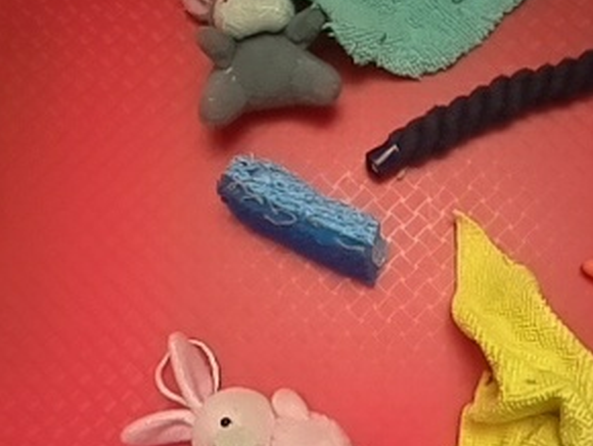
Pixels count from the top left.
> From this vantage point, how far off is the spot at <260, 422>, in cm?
24.6 centimeters or so.
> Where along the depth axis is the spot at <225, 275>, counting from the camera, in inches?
11.4 inches or so.
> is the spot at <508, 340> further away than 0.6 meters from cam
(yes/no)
No
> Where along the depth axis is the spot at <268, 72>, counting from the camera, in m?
Around 0.280 meters.
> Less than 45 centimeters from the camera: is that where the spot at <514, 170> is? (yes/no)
Yes
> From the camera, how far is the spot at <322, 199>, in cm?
Looks like 27.2 centimeters.
